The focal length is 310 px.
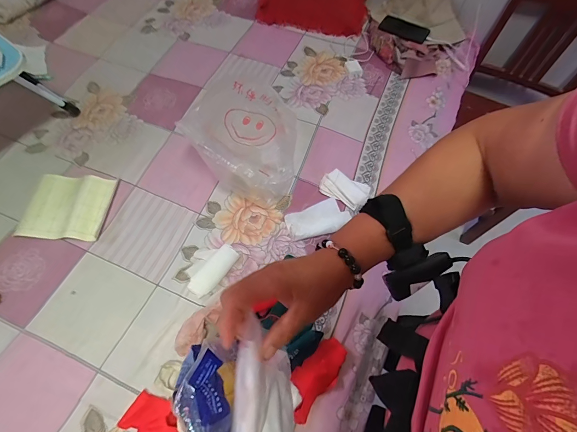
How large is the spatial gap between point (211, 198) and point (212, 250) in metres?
0.16

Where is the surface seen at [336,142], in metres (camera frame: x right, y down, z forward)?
(0.147, -0.222, 0.953)

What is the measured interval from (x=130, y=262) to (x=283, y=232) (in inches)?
14.85

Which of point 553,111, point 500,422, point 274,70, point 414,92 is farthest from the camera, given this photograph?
point 274,70

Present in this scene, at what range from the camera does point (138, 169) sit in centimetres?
87.4

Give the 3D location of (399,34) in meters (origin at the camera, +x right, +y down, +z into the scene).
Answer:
(0.401, -0.658, 1.133)

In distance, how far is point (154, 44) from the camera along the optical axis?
45.11 inches

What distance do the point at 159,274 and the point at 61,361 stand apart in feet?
0.82

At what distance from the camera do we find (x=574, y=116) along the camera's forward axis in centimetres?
23.0

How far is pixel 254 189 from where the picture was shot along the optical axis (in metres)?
0.78

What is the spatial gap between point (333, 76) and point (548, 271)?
40.86 inches

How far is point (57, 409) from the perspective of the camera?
23.97 inches

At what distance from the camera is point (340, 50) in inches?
46.05

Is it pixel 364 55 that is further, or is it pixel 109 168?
pixel 364 55

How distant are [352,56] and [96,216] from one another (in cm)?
98.3

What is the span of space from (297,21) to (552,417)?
1.40m

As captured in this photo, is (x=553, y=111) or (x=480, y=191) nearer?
(x=553, y=111)

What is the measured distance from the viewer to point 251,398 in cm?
26.0

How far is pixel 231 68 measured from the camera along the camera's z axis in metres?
0.91

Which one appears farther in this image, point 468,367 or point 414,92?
point 414,92

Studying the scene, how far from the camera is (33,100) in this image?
93.7 cm

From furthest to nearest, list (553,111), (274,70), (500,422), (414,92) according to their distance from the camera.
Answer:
(274,70), (414,92), (553,111), (500,422)

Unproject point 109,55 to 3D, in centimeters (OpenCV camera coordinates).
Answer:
(-63.0, -56.5, 110.1)
